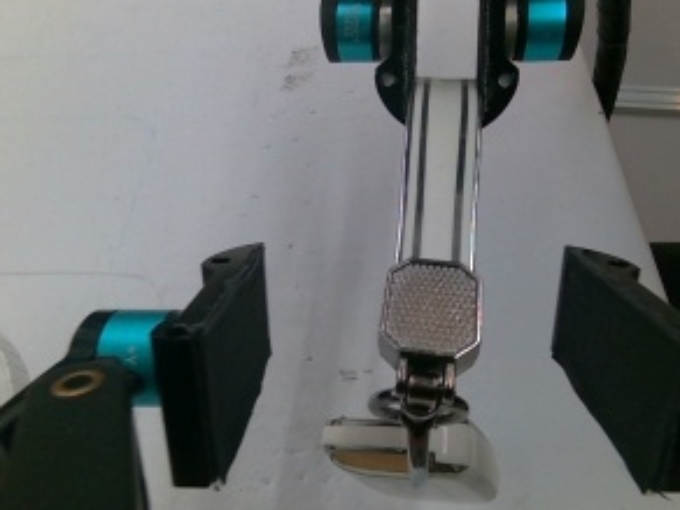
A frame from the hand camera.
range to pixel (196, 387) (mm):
74
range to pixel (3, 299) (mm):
287
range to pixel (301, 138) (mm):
338
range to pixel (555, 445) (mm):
221
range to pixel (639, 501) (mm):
206
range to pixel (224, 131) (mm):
347
